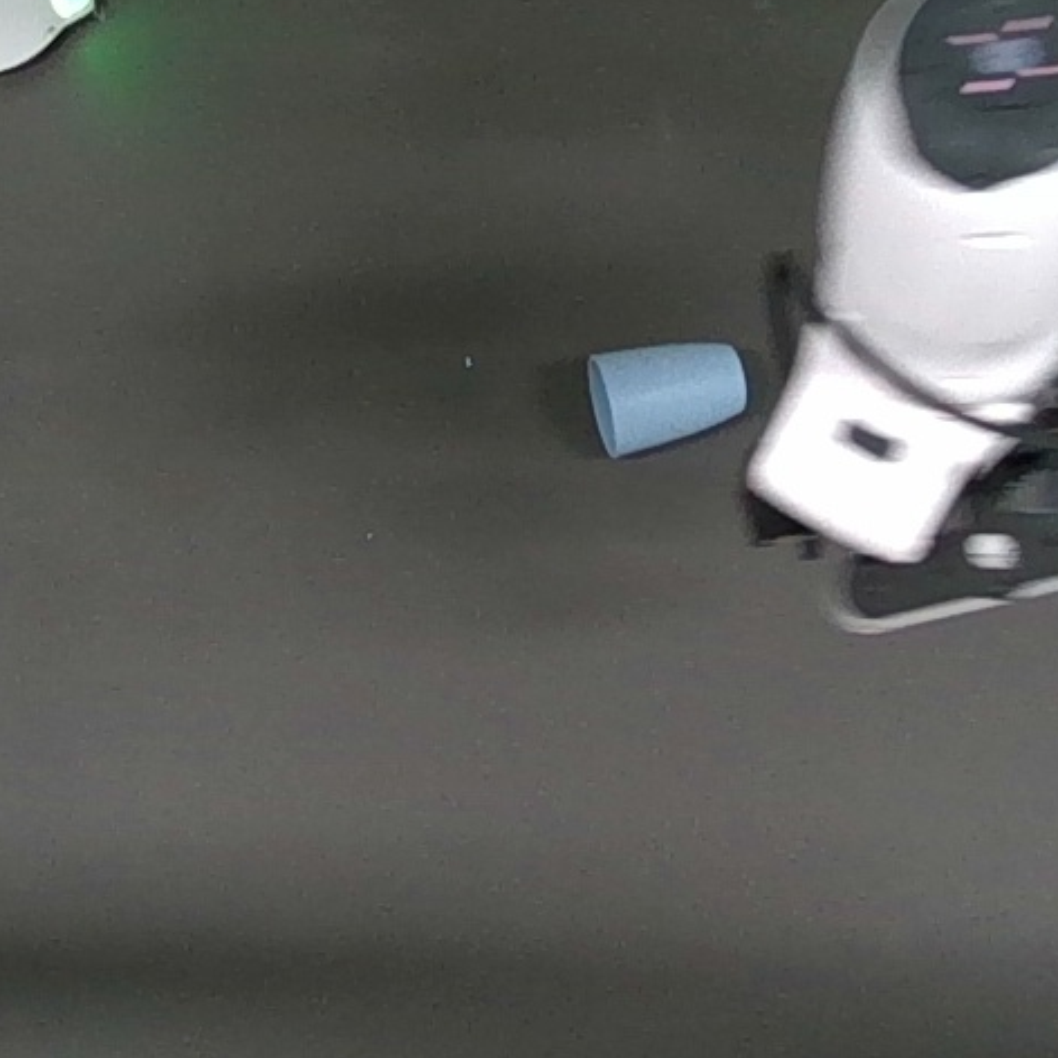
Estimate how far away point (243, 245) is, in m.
1.198
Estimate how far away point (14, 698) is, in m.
1.069
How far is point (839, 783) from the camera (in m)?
1.029
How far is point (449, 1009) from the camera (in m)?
0.987
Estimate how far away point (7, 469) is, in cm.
113.5
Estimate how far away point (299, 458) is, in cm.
113.1
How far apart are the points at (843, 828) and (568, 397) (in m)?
0.382
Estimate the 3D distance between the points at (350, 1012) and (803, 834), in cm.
33.2
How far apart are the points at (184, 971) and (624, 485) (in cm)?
46.6
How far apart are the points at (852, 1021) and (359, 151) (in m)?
0.773
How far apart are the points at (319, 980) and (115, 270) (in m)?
0.585
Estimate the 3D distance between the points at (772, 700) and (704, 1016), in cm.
22.0
